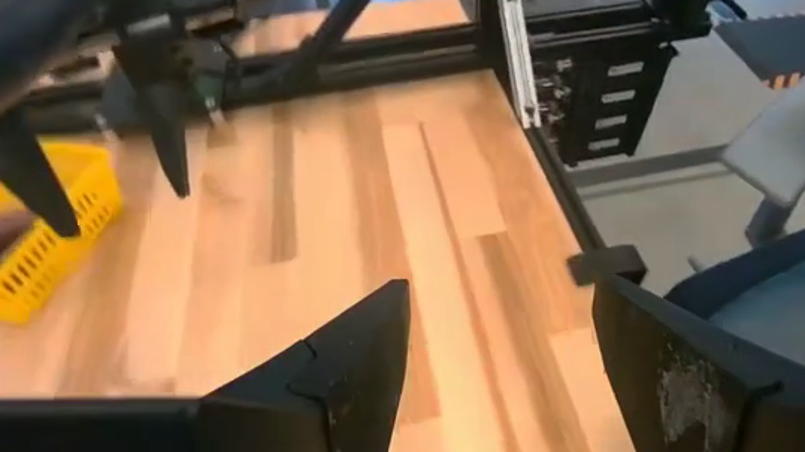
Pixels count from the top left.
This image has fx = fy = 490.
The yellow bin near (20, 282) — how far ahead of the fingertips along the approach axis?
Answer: about 0.212 meters
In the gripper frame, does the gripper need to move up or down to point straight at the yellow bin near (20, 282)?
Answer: down
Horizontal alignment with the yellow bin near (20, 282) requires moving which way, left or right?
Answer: left
